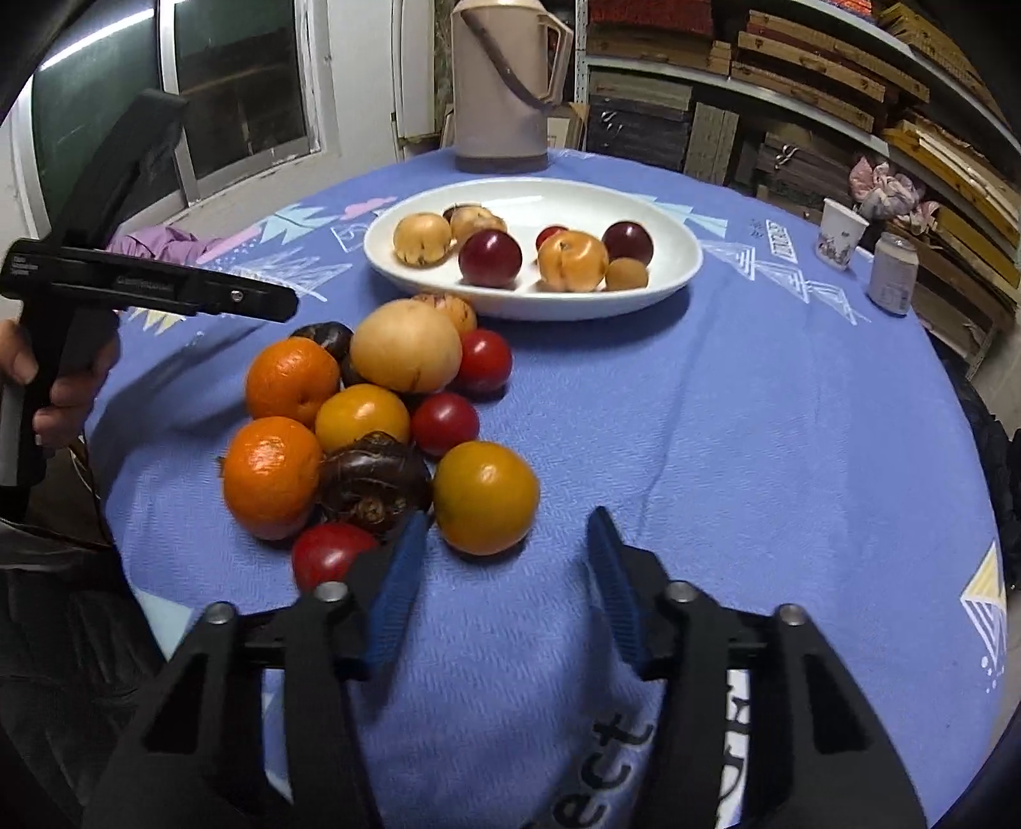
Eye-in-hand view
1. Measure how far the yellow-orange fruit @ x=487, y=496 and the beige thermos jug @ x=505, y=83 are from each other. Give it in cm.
about 58.7 centimeters
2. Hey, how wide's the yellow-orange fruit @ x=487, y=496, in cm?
about 3.5 centimeters
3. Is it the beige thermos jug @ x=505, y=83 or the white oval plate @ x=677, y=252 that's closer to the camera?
the white oval plate
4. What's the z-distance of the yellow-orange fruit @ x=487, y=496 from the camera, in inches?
about 4.7 inches
